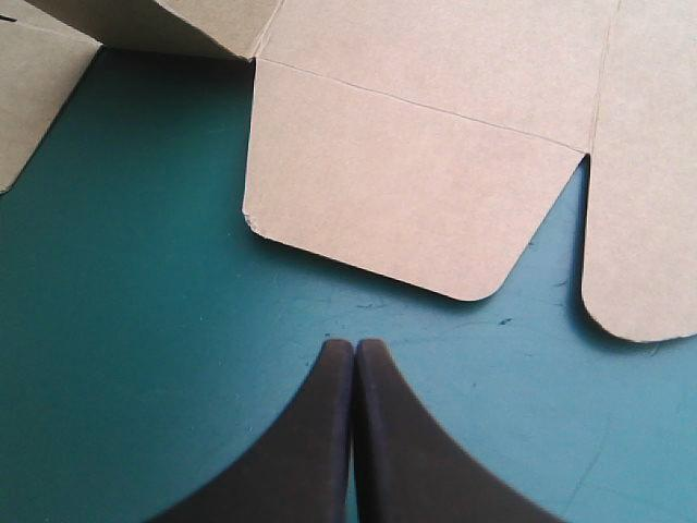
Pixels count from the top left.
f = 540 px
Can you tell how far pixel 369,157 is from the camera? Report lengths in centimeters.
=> 24.7 centimeters
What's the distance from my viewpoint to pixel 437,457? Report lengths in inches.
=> 3.0 inches
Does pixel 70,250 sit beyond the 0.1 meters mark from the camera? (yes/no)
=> yes
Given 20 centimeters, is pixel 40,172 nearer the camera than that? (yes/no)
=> no
